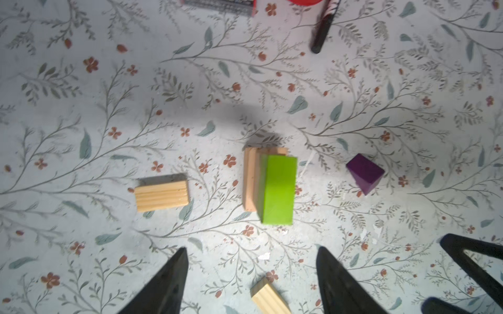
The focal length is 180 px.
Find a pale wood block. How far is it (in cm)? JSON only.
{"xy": [166, 195], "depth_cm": 21.8}
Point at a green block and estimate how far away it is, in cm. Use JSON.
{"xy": [278, 166], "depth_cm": 16.2}
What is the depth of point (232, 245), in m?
0.249
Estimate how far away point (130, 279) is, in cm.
23.0
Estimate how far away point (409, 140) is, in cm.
28.4
